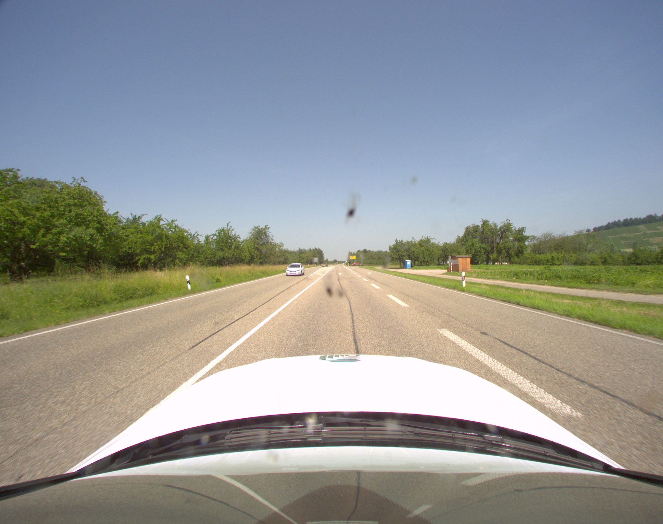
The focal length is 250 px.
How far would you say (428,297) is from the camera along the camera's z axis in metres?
10.2

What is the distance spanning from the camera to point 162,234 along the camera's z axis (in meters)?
29.6

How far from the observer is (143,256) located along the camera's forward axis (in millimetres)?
27538

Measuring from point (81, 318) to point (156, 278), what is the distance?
8269 millimetres

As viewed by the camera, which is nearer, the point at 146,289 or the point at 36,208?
the point at 146,289

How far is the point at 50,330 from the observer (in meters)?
5.87

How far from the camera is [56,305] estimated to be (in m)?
8.60

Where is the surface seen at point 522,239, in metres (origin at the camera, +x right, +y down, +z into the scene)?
(52.92, -5.79, 70.36)

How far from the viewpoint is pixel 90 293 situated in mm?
9950

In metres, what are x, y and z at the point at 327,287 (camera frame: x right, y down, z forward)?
(-0.55, 1.63, 15.07)

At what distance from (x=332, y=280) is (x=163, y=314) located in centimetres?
1514

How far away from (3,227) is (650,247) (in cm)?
8341

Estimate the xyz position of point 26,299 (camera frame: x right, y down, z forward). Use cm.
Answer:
(-1055, 130, 846)

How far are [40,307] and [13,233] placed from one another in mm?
9262

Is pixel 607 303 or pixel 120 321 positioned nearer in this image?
pixel 120 321

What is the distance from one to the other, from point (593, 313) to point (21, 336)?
43.6 ft

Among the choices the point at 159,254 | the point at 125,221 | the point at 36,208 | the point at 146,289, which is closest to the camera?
the point at 146,289

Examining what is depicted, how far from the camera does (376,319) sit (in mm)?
6545

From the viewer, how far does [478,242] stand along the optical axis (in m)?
70.8

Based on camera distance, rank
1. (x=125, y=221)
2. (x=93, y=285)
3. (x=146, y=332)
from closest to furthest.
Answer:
1. (x=146, y=332)
2. (x=93, y=285)
3. (x=125, y=221)

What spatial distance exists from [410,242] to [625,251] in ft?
159

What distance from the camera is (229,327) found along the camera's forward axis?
586 centimetres

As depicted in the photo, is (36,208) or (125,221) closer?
(36,208)
